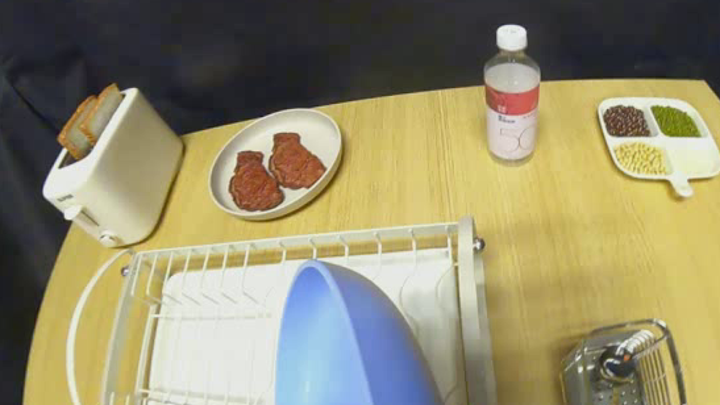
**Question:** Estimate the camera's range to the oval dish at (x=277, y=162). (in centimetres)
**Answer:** It's 57.6cm away.

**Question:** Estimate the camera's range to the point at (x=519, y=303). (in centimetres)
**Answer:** It's 38.7cm away.

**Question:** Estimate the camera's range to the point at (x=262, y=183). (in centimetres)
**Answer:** It's 55.9cm away.

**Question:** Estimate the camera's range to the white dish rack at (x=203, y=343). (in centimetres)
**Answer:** It's 43.8cm away.

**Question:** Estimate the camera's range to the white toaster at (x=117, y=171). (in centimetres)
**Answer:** It's 50.4cm away.

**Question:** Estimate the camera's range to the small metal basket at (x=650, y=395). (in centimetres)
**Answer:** It's 24.6cm away.

